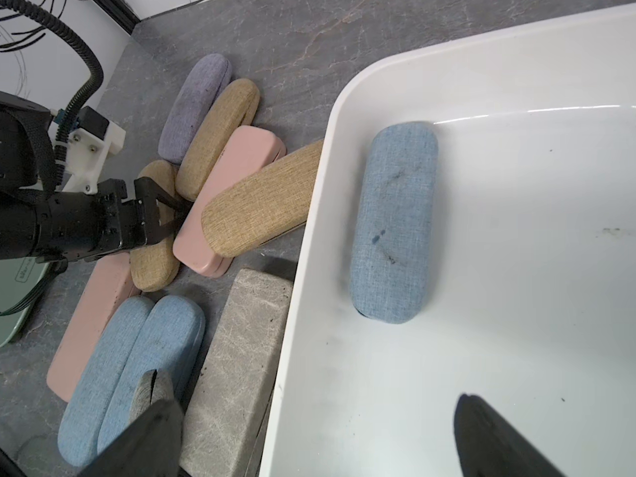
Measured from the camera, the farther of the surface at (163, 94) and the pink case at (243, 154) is the surface at (163, 94).
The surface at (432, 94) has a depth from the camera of 10.8 inches.
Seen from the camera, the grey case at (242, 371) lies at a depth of 11.0 inches.
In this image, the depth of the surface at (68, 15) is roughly 25.1 inches.
